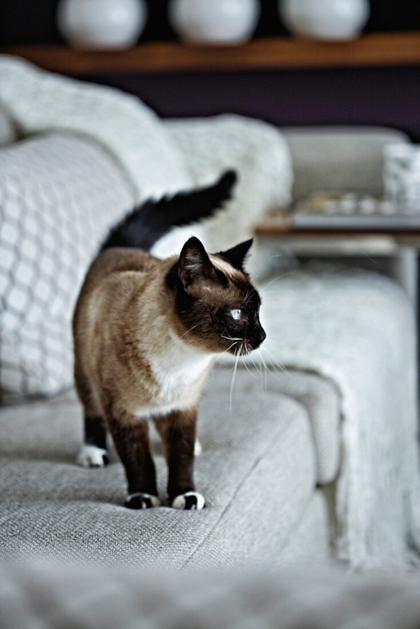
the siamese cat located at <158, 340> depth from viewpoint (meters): 1.42
